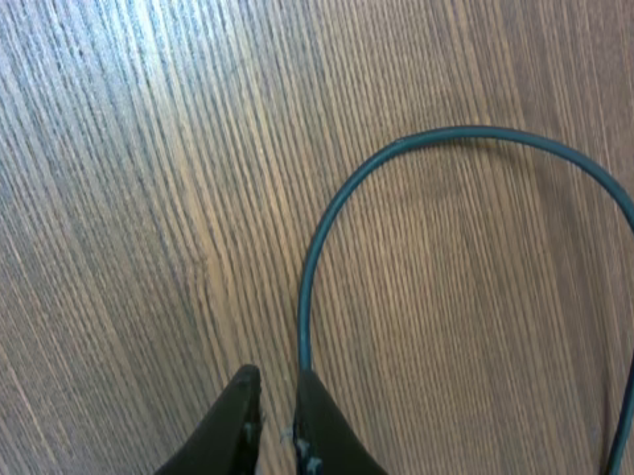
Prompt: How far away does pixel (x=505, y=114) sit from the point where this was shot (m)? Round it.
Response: About 0.16m from the camera.

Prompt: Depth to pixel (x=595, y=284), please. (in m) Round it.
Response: It's 0.19m away.

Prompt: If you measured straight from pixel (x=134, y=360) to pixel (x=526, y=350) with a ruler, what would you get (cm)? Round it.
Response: ~15cm

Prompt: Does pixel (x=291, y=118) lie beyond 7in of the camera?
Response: nope

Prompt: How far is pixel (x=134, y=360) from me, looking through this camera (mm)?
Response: Approximately 132mm.

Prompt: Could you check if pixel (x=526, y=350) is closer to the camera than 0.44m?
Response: yep

